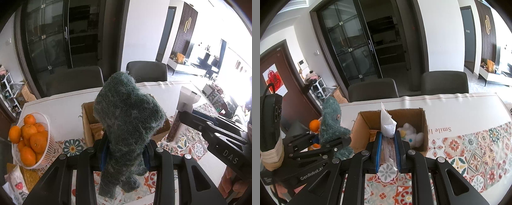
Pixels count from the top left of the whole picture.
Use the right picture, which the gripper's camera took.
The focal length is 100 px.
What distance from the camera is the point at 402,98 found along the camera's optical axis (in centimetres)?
59.9

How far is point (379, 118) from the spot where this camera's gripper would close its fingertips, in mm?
236

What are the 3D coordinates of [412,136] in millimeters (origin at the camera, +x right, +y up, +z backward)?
(85, -95, -310)

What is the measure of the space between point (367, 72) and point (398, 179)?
1541mm

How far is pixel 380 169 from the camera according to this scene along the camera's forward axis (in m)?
0.324

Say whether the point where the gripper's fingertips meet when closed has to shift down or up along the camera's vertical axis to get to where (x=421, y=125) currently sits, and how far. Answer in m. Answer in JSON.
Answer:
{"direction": "down", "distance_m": 0.027}

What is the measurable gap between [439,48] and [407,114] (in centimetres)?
119.3

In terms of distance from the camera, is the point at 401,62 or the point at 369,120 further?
the point at 401,62

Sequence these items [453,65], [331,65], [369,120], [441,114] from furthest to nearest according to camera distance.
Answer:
[331,65]
[453,65]
[441,114]
[369,120]

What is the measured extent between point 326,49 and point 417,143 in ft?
5.870

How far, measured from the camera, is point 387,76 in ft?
8.169

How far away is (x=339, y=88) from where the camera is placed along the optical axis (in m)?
1.648

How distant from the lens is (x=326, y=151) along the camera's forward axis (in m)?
0.100

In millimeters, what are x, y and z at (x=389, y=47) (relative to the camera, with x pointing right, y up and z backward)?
(81, 1922, -2649)

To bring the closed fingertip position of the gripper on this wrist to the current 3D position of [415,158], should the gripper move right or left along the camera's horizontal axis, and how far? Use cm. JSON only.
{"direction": "right", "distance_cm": 2.1}

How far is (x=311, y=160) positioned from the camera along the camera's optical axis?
3.12 inches

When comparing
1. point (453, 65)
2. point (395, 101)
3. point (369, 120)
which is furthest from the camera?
point (453, 65)

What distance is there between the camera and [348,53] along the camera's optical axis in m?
1.291

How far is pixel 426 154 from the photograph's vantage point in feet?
0.686

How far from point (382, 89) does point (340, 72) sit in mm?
1338

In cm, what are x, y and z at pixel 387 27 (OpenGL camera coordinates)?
(1.7, 266.9, -240.1)

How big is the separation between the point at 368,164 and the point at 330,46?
5.942 feet

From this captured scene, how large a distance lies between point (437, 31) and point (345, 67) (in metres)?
1.512

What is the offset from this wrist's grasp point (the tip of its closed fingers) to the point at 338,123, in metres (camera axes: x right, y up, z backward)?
(-0.080, 0.014, -0.010)

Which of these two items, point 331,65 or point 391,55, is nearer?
point 331,65

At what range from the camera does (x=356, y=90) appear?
2.185 feet

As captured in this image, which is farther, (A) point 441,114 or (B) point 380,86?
(B) point 380,86
